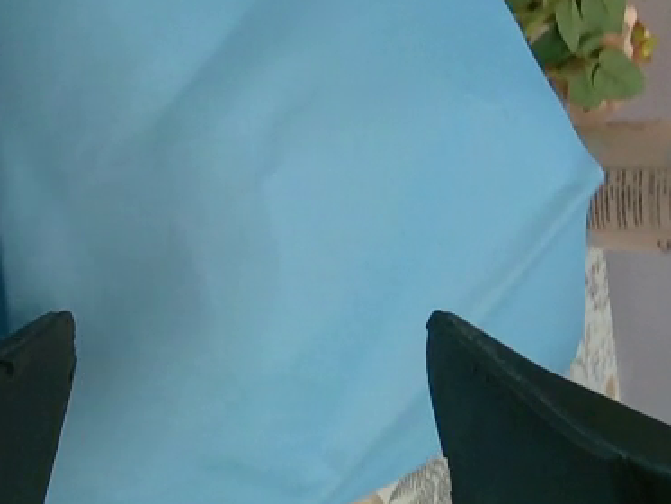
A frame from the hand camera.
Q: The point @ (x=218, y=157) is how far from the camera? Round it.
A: 18 cm
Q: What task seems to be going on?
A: The gripper may be about to handle or fold the light blue sheet, though the exact task isn't clear.
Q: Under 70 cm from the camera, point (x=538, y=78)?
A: Yep
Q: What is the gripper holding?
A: Nothing is clearly held; the open fingers are over a light blue sheet of material.
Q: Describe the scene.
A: A light blue, softly creased sheet of cloth-like material fills most of the view, with two dark gripper fingers at the lower edges. At the upper right are green leaves and a beige object with dark vertical markings. A patterned surface shows beneath the blue sheet at the lower right.
